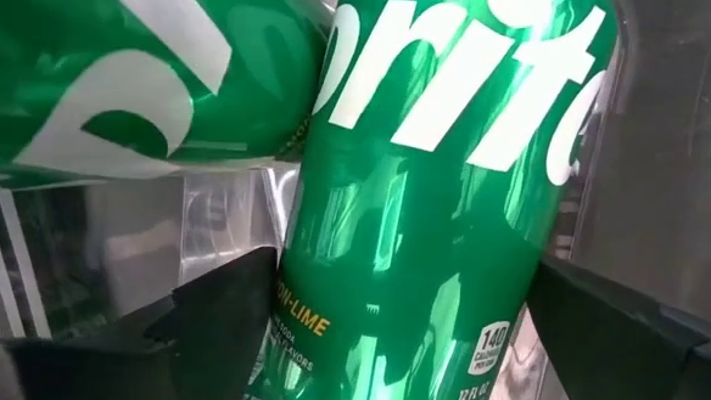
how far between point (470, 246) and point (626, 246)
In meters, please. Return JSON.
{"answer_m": 0.066}
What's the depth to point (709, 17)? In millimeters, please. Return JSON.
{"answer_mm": 97}
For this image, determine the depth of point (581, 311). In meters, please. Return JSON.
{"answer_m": 0.080}
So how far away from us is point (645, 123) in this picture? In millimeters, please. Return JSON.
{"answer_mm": 104}
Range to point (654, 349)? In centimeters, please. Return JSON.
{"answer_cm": 6.2}
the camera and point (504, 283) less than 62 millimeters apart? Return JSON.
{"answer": false}
